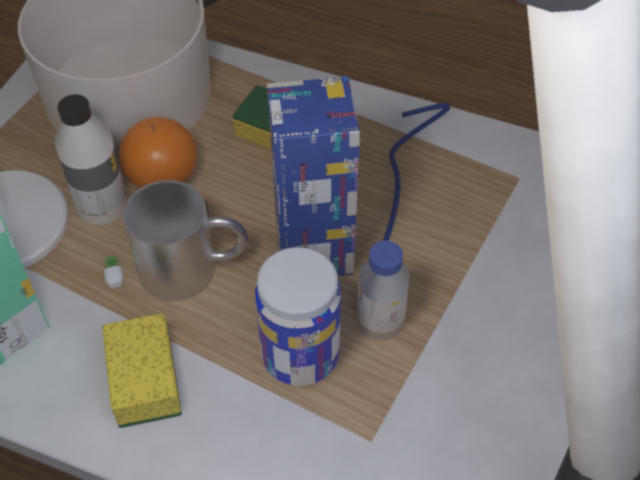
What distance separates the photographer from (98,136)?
93.1 centimetres

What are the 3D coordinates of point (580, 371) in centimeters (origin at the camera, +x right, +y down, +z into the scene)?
(14.8, 7.5, 54.4)

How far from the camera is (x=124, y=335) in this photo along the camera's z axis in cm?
88.3

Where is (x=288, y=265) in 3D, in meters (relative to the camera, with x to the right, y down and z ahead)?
(-0.027, 0.022, 0.824)

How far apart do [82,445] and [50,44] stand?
49.5cm

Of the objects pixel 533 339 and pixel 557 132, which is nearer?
pixel 557 132

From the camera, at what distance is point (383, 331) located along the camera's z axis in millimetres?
913

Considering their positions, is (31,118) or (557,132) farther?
(31,118)

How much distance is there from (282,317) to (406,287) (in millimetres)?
131

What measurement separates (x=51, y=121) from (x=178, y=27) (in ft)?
0.626

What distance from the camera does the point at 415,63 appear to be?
7.376 feet

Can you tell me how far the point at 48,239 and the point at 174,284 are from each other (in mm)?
154

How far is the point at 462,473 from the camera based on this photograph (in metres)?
0.845

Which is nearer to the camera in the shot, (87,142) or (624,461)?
(624,461)

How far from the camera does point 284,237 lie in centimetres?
90.8

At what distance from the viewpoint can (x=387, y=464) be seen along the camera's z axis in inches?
33.48

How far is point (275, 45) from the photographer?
7.503 feet

